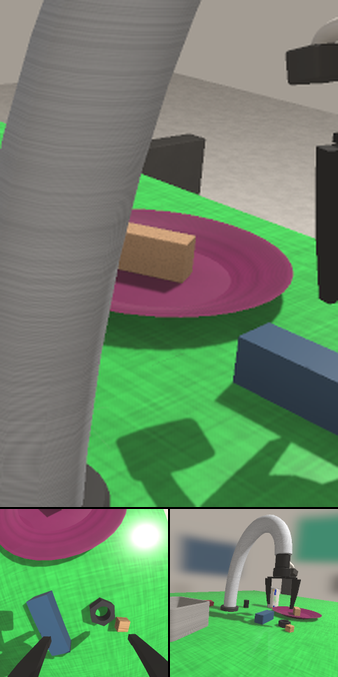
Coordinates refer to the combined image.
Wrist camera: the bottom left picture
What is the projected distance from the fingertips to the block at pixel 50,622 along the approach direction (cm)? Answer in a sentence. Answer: Along the gripper's pointing direction, the block at pixel 50,622 lies ahead of the fingertips by 3.6 centimeters.
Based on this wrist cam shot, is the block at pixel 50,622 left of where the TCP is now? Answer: yes
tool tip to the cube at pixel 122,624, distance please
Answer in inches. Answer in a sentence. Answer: The distance separating the cube at pixel 122,624 from the fingertips is 3.1 inches.
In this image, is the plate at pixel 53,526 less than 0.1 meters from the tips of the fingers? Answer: no
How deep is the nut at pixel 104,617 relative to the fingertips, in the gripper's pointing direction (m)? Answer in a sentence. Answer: Only counting the approach direction, the nut at pixel 104,617 is forward of the fingertip plane by 0.061 meters.
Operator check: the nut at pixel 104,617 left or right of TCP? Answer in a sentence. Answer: Aligning the TCP with the nut at pixel 104,617 requires a shift to the right.
